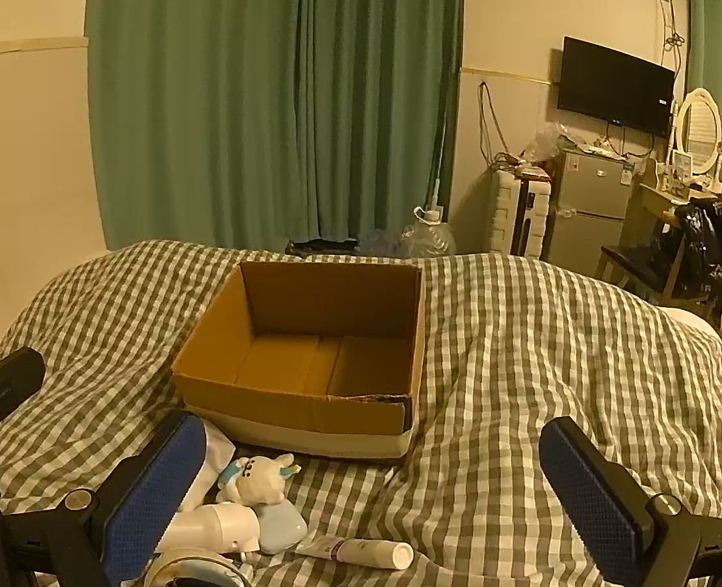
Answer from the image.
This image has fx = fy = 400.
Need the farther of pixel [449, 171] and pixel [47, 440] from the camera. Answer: pixel [449, 171]
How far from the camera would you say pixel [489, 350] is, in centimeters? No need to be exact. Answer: 43
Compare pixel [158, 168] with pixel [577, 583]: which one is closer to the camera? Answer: pixel [577, 583]
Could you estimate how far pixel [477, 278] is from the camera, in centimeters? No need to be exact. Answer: 51
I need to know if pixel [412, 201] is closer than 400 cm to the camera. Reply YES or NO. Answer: YES
